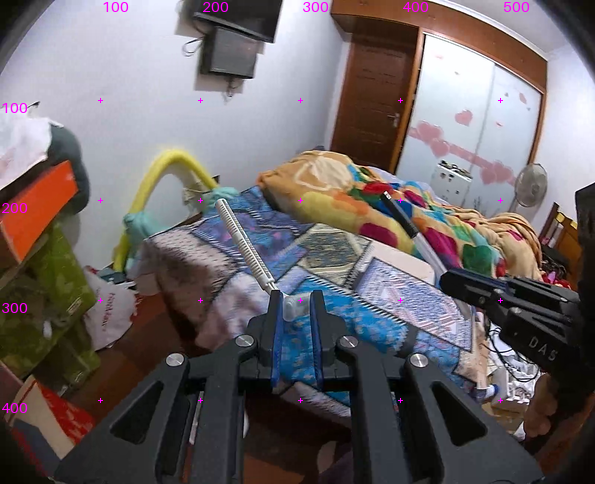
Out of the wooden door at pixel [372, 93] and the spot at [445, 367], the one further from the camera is the wooden door at pixel [372, 93].
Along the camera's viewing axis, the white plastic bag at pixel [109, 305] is 24.6 inches out.
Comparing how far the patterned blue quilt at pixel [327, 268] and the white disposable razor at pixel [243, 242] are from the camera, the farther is the patterned blue quilt.
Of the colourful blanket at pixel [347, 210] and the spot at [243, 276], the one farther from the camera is the colourful blanket at pixel [347, 210].
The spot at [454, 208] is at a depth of 44.2 inches.
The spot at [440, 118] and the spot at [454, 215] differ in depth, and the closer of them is the spot at [454, 215].
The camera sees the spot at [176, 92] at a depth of 33.5 inches.
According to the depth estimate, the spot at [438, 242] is 26.1 inches from the camera.
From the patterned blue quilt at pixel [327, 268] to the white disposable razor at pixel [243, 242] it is 16.1 inches.
